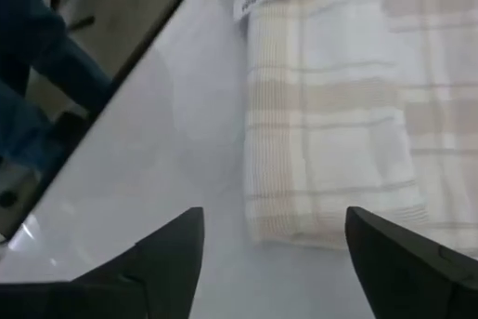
[INFO] lateral move to align with the plaid cloth at (463,45) (centimetres; use signs: + is right): 11.6
[INFO] up/down move to align with the plaid cloth at (463,45) (tool frame) (centimetres; use signs: + is up): 6.2
[INFO] the plaid cloth at (463,45) along-axis offset from fingertips (centimetres): 9.1
